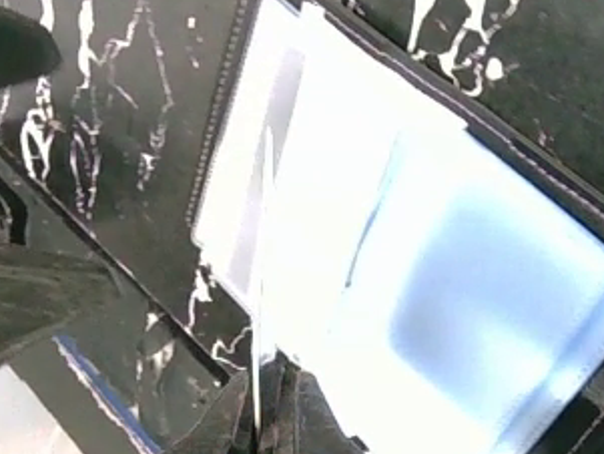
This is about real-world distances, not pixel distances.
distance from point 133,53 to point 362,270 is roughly 134 mm
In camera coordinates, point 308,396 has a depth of 122 mm.
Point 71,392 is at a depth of 404 mm.
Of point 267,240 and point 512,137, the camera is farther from point 267,240.
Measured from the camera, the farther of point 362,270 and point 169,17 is point 169,17.
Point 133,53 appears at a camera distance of 300 mm.
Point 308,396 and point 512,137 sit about 93 mm from each other.
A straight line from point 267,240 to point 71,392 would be 203 mm long.
